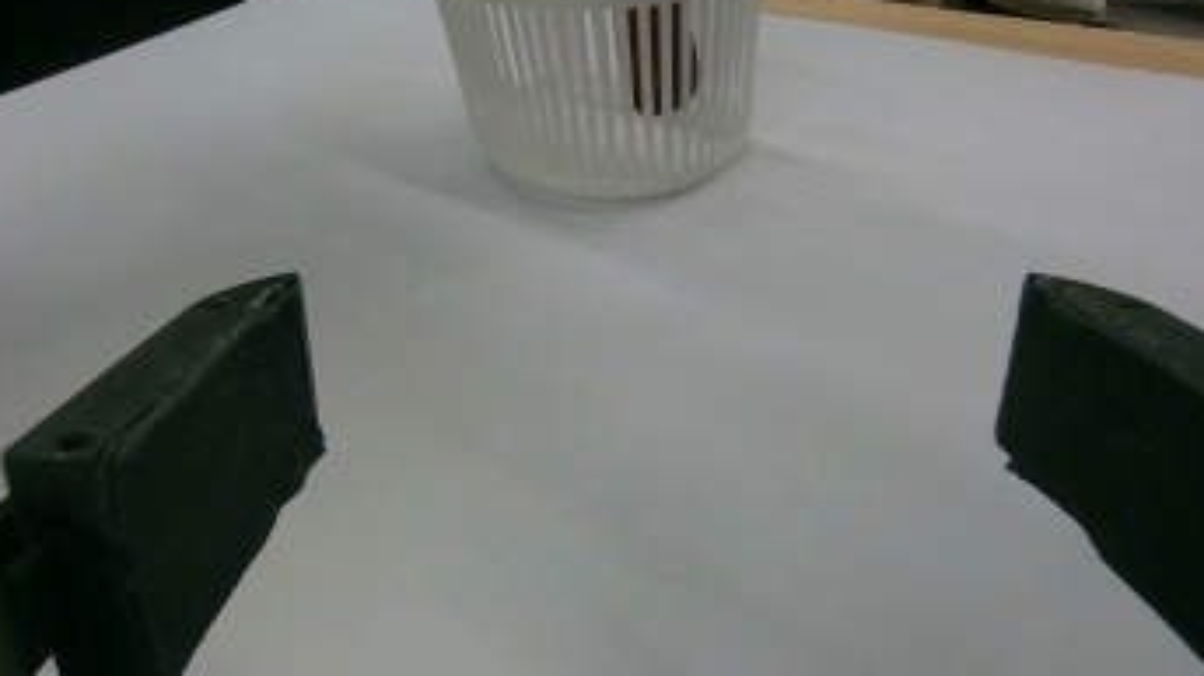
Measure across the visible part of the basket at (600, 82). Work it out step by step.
Actual size ≈ 12.2 cm
Edge pixels: (442, 19), (757, 19)
Apparent size = 757 − 442 = 315 px
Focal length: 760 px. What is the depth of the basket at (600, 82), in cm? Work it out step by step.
Depth = focal length × actual size ÷ apparent size = 760 × 12.2 ÷ 315 = 29.4 cm
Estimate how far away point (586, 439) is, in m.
0.217
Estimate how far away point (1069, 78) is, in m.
0.351
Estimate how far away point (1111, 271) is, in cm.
24.6
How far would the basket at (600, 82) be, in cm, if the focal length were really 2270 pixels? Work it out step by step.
Depth = focal length × actual size ÷ apparent size = 2270 × 12.2 ÷ 315 = 87.9 cm
